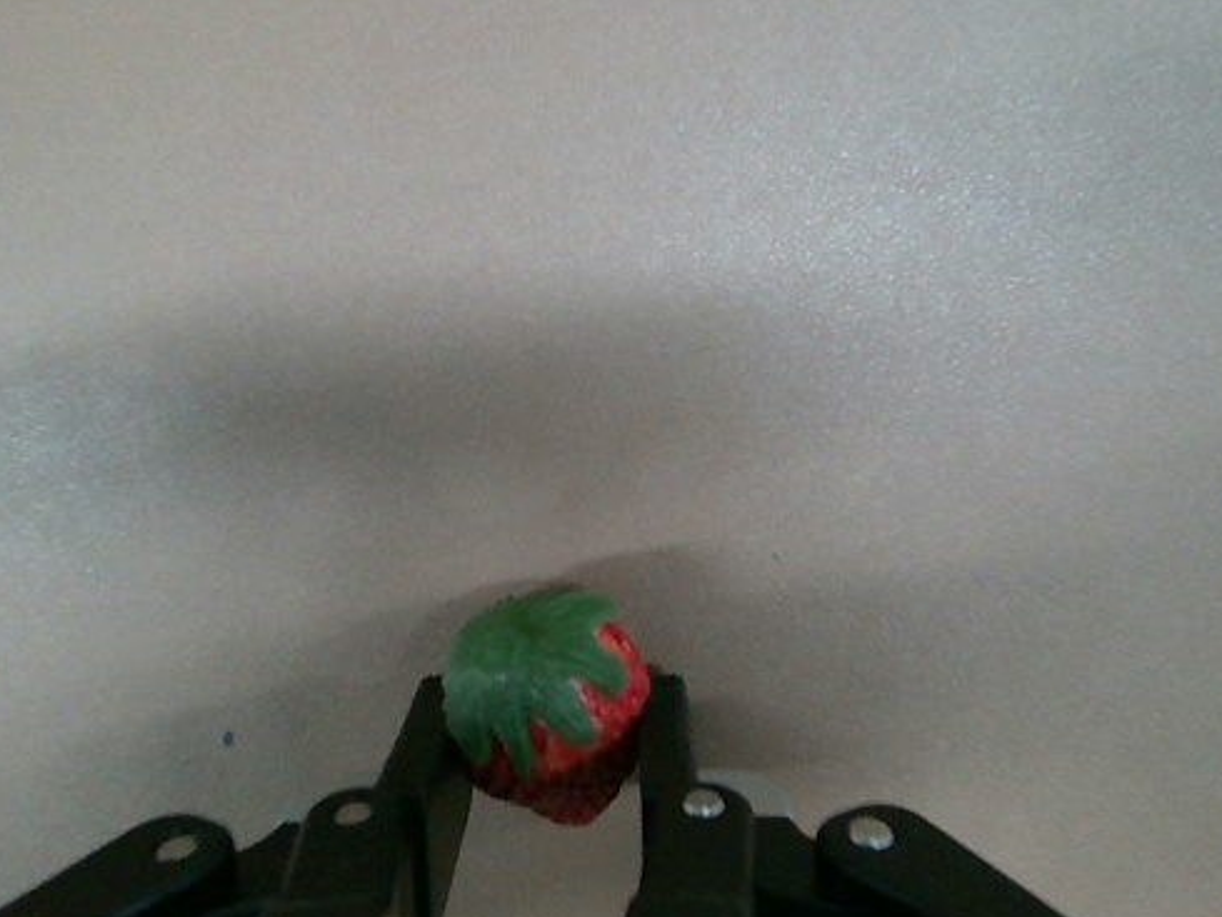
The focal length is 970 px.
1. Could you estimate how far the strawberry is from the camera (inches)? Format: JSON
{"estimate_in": 6}
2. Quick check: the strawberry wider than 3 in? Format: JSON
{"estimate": false}
